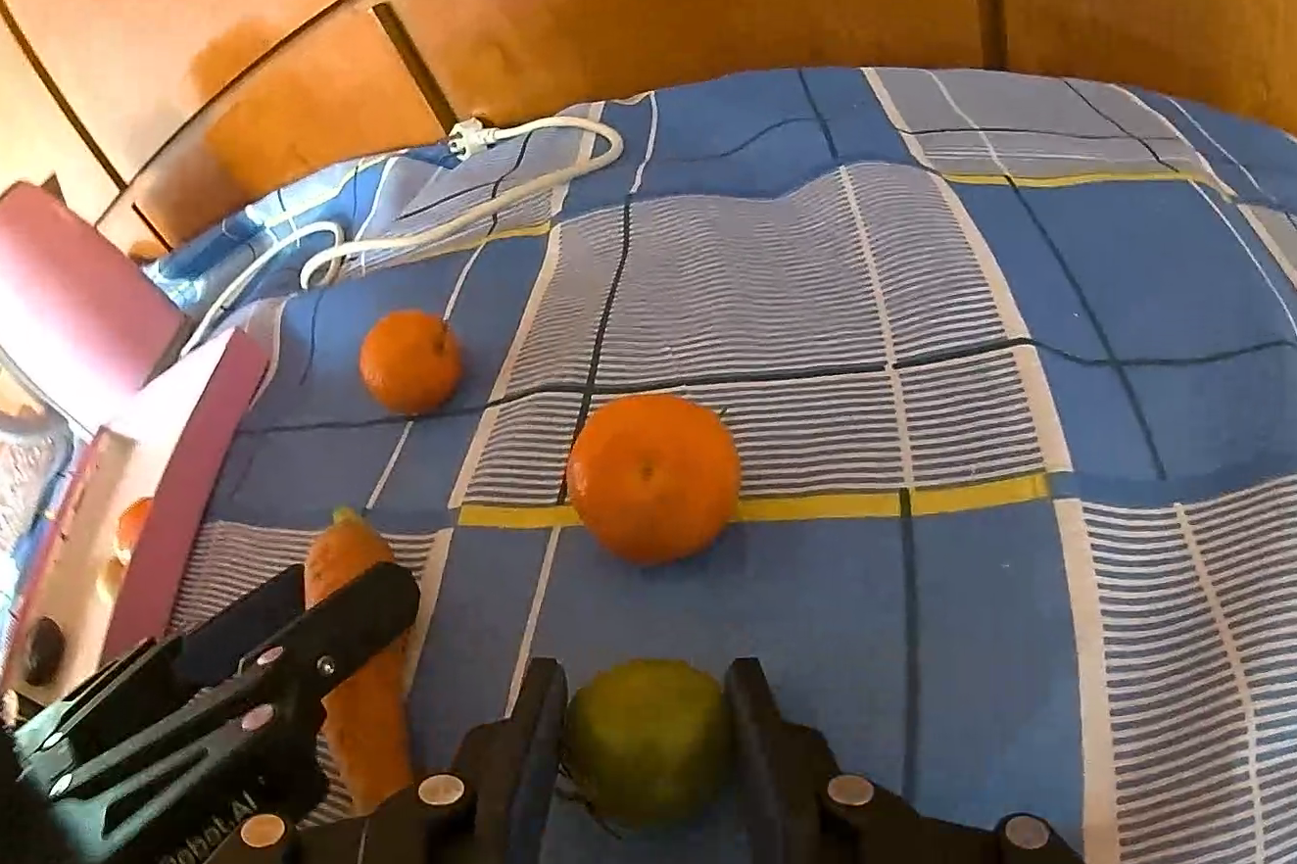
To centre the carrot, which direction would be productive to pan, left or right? Left.
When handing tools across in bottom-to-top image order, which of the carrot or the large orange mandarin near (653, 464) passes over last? The large orange mandarin.
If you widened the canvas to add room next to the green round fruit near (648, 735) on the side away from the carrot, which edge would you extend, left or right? Right.
